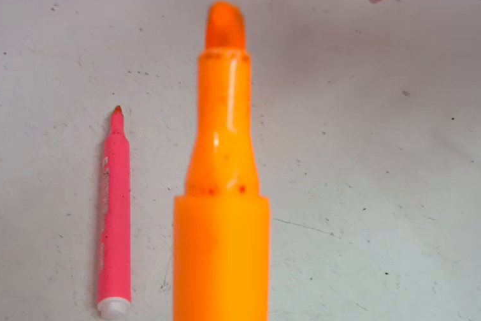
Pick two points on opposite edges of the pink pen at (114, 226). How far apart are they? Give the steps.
Real span ≈ 11.8 cm
Opposite edges: (114, 110), (114, 319)
Span in the image = 319 - 110 = 209 px
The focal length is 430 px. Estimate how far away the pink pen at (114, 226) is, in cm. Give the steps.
Distance = focal length · real span / span in the image = 430 · 11.8 / 209 = 24.3 cm
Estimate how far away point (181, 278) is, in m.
0.067
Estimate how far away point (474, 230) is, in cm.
27.9
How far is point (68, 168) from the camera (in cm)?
24.3
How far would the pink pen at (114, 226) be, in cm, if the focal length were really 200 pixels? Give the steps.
Distance = focal length · real span / span in the image = 200 · 11.8 / 209 = 11.3 cm
